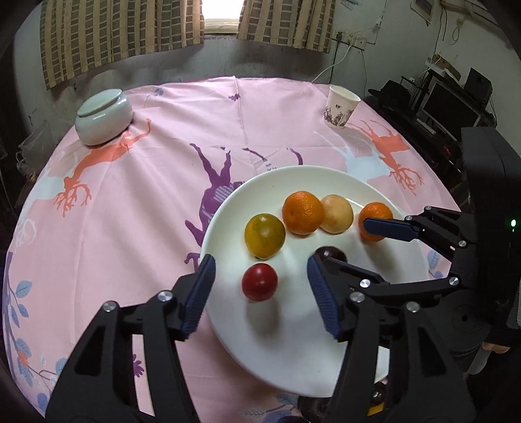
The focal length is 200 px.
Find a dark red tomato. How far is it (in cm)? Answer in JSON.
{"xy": [259, 279], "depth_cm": 14.7}
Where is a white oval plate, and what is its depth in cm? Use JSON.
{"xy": [277, 338], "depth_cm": 14.8}
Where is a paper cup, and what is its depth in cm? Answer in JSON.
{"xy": [342, 102], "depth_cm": 33.6}
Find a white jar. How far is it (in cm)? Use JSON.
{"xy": [104, 116], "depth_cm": 26.0}
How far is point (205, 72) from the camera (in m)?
0.820
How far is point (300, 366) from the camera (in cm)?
13.0
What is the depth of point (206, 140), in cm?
31.1
